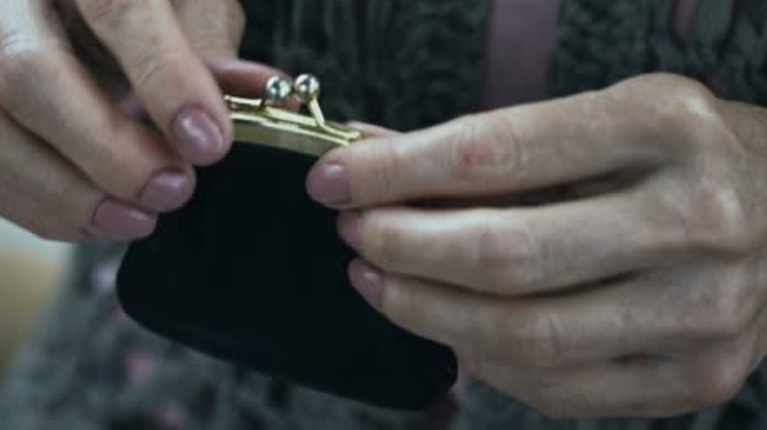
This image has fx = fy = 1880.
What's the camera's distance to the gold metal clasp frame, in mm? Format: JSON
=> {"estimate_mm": 441}
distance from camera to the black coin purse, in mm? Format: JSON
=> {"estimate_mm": 470}
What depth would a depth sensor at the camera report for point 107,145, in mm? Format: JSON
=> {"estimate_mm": 439}
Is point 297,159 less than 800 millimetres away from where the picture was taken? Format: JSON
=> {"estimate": true}
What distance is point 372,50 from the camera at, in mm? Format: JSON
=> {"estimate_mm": 509}
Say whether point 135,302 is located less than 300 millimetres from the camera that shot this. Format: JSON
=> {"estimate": false}
